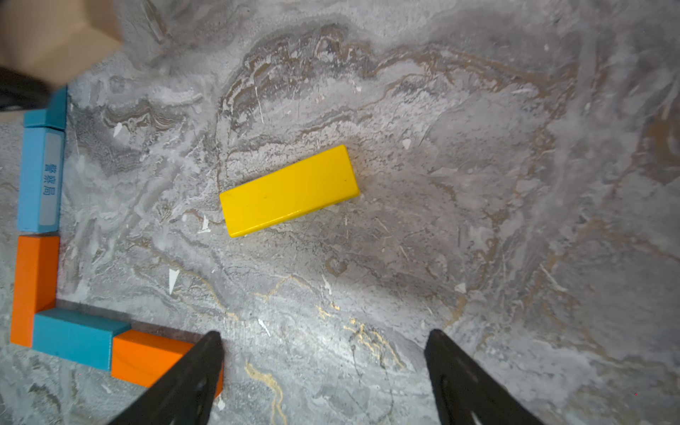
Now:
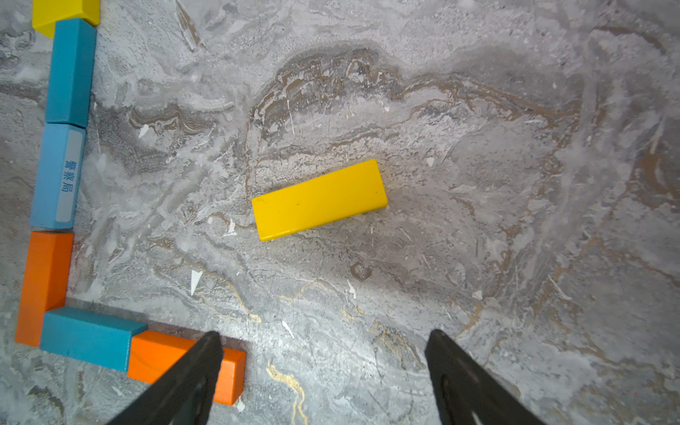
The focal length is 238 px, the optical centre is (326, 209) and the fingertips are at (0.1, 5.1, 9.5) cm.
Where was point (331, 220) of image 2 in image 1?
[302, 212]
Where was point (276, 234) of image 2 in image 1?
[245, 230]
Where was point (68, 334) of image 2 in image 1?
[56, 335]
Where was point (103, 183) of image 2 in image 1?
[83, 185]
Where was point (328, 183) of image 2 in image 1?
[295, 173]
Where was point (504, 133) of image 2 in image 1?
[489, 107]
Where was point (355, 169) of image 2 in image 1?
[321, 157]
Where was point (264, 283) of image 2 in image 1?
[239, 280]
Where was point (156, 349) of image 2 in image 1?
[137, 348]
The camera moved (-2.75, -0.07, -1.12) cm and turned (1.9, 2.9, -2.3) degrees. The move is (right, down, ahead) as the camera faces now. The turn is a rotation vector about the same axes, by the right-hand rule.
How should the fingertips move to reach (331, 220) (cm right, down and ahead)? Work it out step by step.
Same point in image 1: (302, 212)
Lens distortion: small
Without the rotation = (302, 212) rotated by (-1.9, -2.9, 2.3) degrees = (289, 219)
Parallax in x = 289 - 331 = -42 px
Pixels from centre = 289 - 326 = -37 px
Depth = (focal length * move right - pixels from centre * move ahead) / parallax = (238 * (-2.75) - (-37) * (-1.12)) / (-42) = (-654.5 - 41.44) / (-42) = -695.94 / (-42) = 16.6 cm
Right of the camera = (x - centre x) * depth / focal length = (331 - 326) * 16.6 / 238 = 0.3 cm
Down from the camera = (y - centre y) * depth / focal length = (220 - 209) * 16.6 / 238 = 0.8 cm
From the fingertips = (right, down, depth) - fingertips = (0.3, 0.8, 16.6) - (0.1, 5.1, 9.5) = (0.2, -4.3, 7.1) cm
Between the fingers? no
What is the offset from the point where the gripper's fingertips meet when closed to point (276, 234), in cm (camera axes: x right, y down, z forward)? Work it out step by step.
Same point in image 1: (245, 230)
Lens distortion: small
Without the rotation = (245, 230) rotated by (-1.9, -2.9, 2.3) degrees = (230, 235)
Parallax in x = 230 - 276 = -46 px
Pixels from centre = 230 - 326 = -96 px
Depth = (focal length * move right - pixels from centre * move ahead) / parallax = (238 * (-2.75) - (-96) * (-1.12)) / (-46) = (-654.5 - 107.52) / (-46) = -762.02 / (-46) = 16.6 cm
Right of the camera = (x - centre x) * depth / focal length = (276 - 326) * 16.6 / 238 = -3.5 cm
Down from the camera = (y - centre y) * depth / focal length = (234 - 209) * 16.6 / 238 = 1.7 cm
From the fingertips = (right, down, depth) - fingertips = (-3.5, 1.7, 16.6) - (0.1, 5.1, 9.5) = (-3.6, -3.4, 7.1) cm
Between the fingers? no
